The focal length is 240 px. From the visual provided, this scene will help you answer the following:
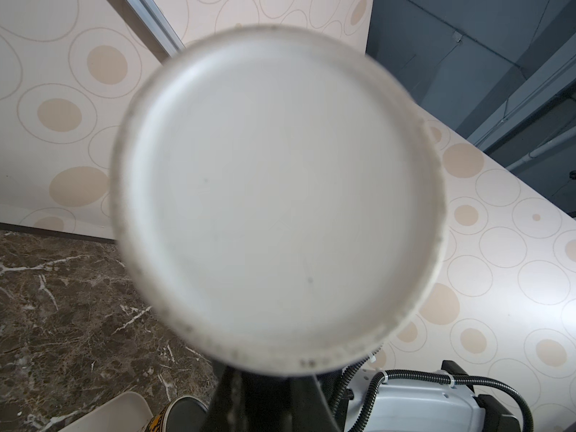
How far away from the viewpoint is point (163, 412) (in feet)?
0.95

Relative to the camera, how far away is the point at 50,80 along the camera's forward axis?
12.94 inches

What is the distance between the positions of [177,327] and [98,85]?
19.13 inches

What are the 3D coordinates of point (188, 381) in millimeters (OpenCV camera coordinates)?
(-217, 334, 502)

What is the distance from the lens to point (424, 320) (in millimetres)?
717

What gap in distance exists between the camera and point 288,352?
6.2 cm

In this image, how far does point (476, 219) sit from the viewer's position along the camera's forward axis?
740 mm

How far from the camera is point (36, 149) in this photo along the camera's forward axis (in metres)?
0.37

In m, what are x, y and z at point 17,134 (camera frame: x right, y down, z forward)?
(-0.428, -0.121, 0.341)

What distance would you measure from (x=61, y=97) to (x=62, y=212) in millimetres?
246

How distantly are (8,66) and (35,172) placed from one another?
176 mm

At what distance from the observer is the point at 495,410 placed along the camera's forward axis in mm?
314

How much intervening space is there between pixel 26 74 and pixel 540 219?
3.708ft

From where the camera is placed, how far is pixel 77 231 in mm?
533

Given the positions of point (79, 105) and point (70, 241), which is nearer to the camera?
point (79, 105)

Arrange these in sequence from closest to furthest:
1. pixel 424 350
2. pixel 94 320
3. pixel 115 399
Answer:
pixel 115 399 → pixel 94 320 → pixel 424 350
